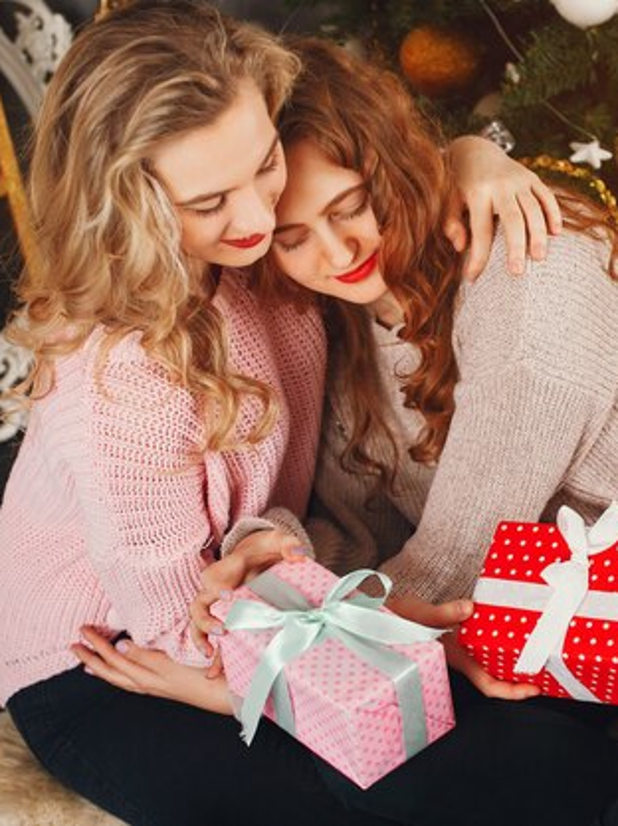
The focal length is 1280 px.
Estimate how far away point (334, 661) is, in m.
1.417
